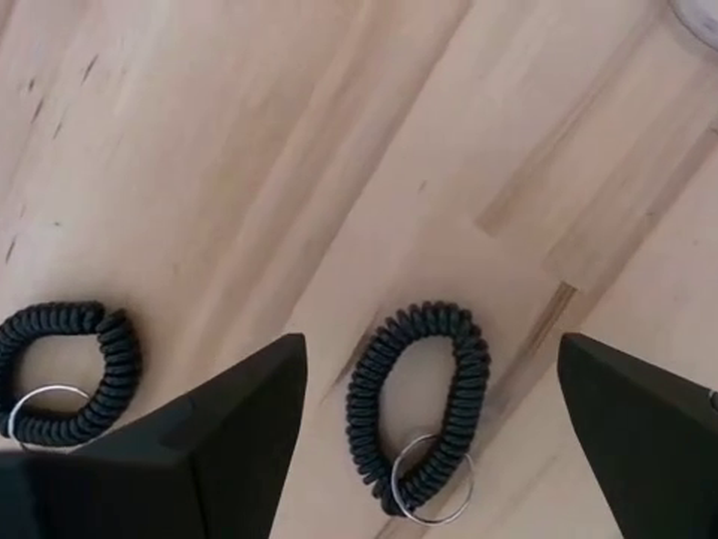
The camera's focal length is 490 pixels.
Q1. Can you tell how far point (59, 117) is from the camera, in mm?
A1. ~149 mm.

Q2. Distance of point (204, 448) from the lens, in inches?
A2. ~2.4 in.

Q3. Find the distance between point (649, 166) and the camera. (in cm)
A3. ~11.9 cm.

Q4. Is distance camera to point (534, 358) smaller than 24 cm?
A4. Yes.

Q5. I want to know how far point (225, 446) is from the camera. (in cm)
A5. ~6.7 cm.

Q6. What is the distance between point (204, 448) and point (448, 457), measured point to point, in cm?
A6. ~8.8 cm.

